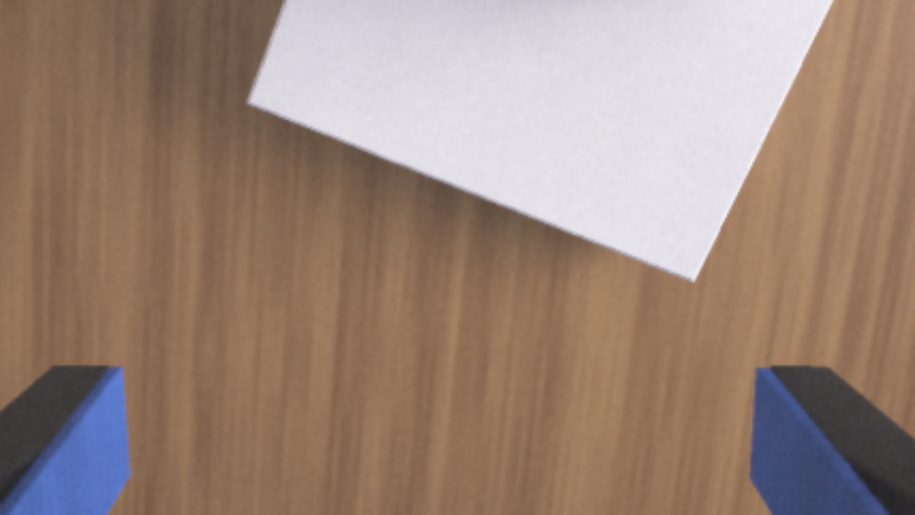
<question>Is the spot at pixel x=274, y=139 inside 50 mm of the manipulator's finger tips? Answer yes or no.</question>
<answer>no</answer>
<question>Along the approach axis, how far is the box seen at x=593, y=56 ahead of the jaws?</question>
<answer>About 88 mm.</answer>
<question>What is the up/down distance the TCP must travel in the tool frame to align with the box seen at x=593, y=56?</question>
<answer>Nudge it 34 mm up.</answer>
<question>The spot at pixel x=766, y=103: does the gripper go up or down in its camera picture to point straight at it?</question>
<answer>Head up to aim at the spot at pixel x=766, y=103.</answer>
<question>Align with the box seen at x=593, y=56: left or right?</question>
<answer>Right, as far as I can tell.</answer>
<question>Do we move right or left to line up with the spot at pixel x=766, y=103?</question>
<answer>Pretty sure it's right.</answer>
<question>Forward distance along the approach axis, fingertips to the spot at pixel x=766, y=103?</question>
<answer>Close to 87 mm.</answer>
